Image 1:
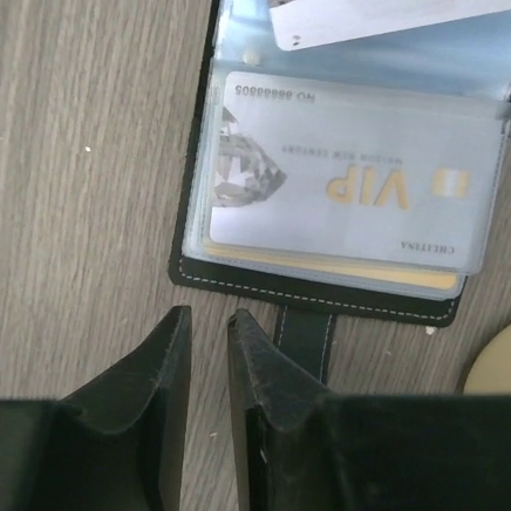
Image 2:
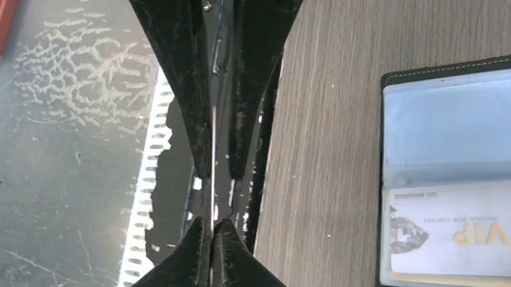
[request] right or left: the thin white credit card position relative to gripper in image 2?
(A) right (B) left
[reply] A
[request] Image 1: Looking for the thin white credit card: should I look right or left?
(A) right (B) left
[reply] A
